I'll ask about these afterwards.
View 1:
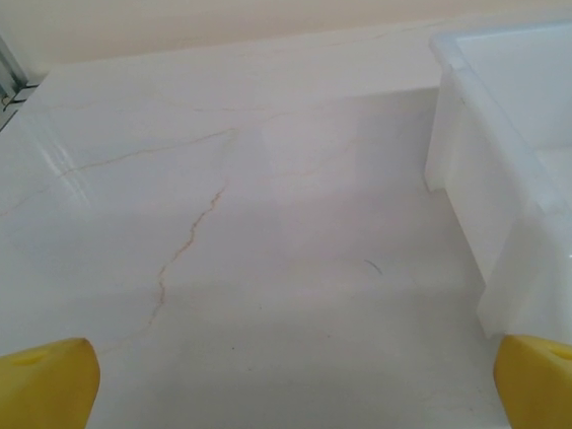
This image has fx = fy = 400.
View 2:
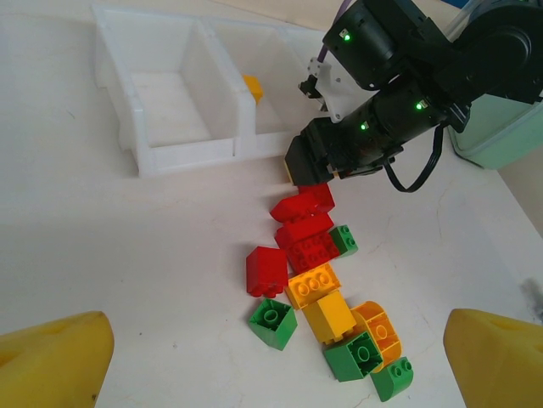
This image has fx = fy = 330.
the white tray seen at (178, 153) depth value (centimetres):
33.1
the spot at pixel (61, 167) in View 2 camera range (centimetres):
31.3
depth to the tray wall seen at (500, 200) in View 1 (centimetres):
15.1
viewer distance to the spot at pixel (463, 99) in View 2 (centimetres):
24.8
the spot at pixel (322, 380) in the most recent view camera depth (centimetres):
32.0
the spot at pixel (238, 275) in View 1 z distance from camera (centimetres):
20.9
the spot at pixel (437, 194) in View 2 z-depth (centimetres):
57.2
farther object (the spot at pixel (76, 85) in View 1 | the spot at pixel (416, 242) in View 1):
spot at pixel (76, 85) in View 1
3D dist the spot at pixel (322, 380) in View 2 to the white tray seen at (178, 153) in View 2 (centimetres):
26.2
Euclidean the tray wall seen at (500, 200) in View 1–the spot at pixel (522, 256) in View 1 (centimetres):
2.7
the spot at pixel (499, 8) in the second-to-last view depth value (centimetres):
40.5
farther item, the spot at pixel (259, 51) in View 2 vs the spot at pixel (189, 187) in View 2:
spot at pixel (259, 51) in View 2
